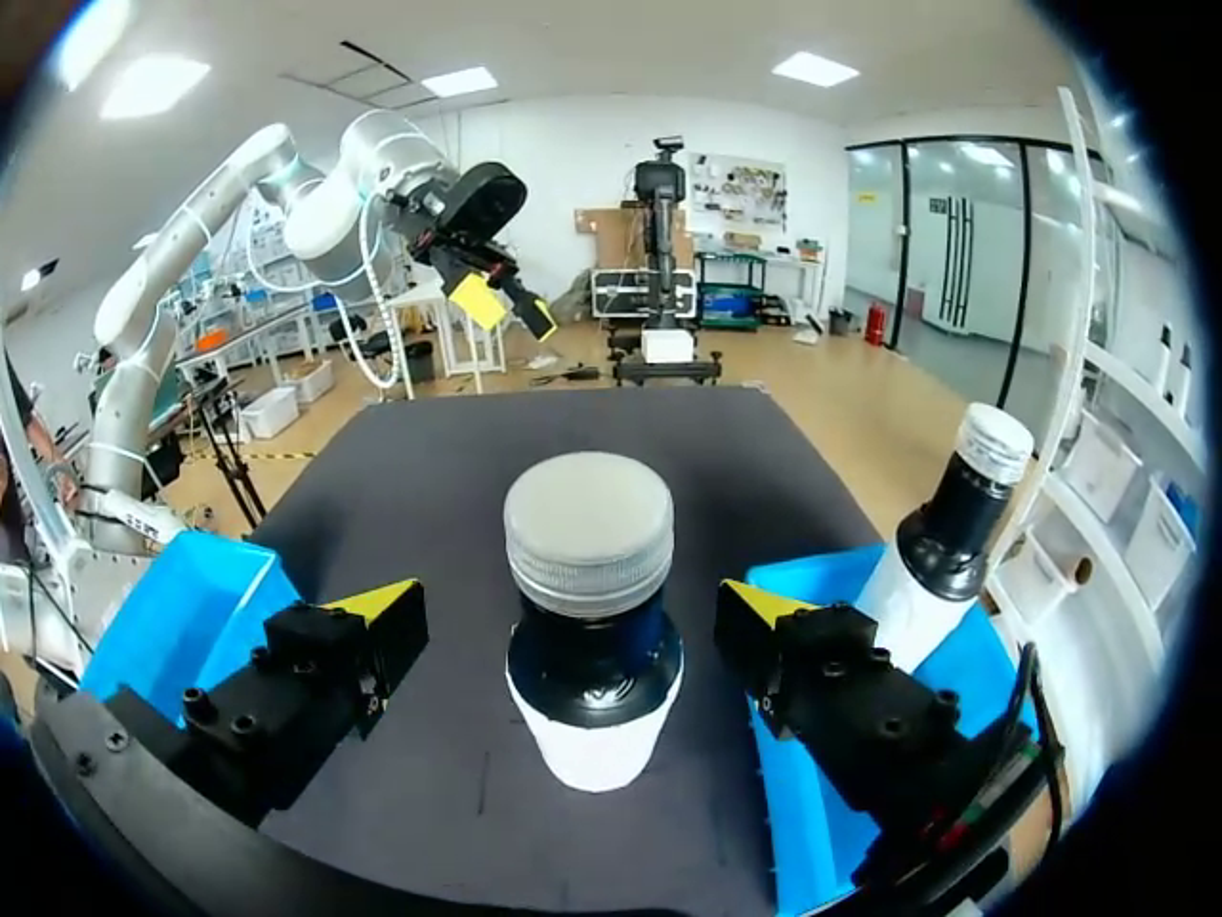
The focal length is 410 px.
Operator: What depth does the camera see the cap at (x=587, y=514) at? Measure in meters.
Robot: About 0.087 meters.
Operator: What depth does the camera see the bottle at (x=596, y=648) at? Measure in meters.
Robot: About 0.093 meters.
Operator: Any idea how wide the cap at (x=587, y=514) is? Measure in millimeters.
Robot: Just about 36 millimeters.
